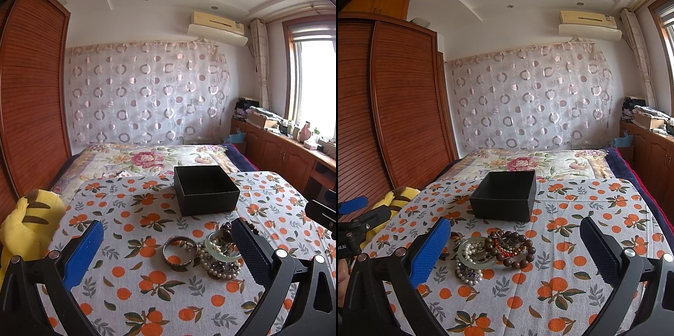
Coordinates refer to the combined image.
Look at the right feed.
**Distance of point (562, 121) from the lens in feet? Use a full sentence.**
The estimated depth of point (562, 121) from the camera is 6.5 ft.

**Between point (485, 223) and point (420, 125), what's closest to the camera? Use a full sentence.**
Between point (485, 223) and point (420, 125), the one more in the foreground is point (485, 223).

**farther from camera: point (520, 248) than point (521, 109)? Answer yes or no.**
No

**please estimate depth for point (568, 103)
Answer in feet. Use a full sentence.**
The range from the camera to point (568, 103) is 6.1 ft.

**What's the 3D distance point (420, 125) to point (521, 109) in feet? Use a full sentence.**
The Euclidean distance from point (420, 125) to point (521, 109) measures 4.5 ft.

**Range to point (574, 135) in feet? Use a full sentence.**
Relative to the camera, point (574, 135) sits at a depth of 6.6 ft.

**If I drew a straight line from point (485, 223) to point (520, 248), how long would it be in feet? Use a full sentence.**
distance from point (485, 223) to point (520, 248) is roughly 0.4 ft

